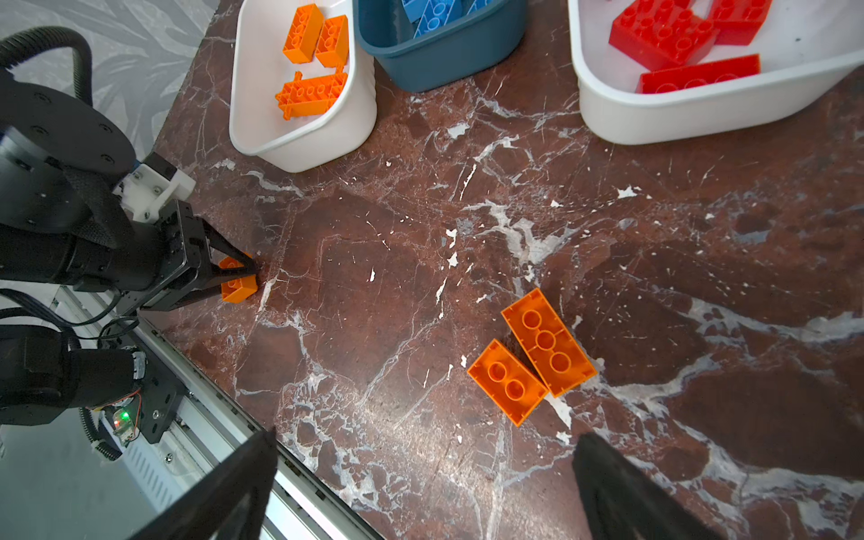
Q1. Camera directions only: what left/right, up/down and forward/back move takes the long brick located at (547, 341) to the teal tub located at (444, 65)? No need to be exact.
A1. 0.07 m left; 0.23 m up; 0.07 m forward

Q2. Would the short brick located at (507, 381) be close enough for the gripper fingertips to reach if they can move at most 0.06 m in a straight line? (yes/no)
A2. No

